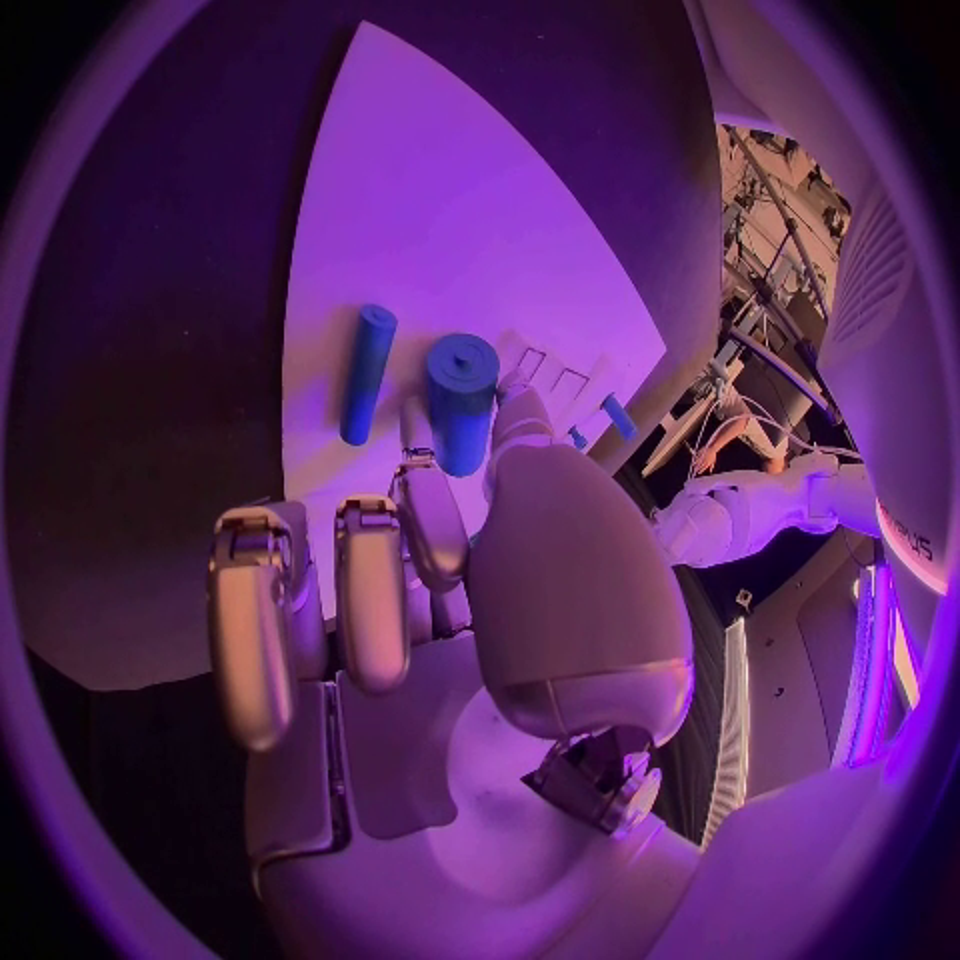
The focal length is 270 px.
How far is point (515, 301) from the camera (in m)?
0.13
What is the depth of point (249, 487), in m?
0.11
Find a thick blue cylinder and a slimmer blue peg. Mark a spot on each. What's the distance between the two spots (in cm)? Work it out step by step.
Thick blue cylinder: at (463, 401), depth ≈ 11.7 cm
Slimmer blue peg: at (367, 371), depth ≈ 10.1 cm
Offset across the image ≈ 3.9 cm
Depth offset = 11.7 − 10.1 = 1.6 cm
Straight-line distance = √(offset across the image² + depth offset²) = √(3.9² + 1.6²) = 4.2 cm
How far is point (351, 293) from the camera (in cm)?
8.5
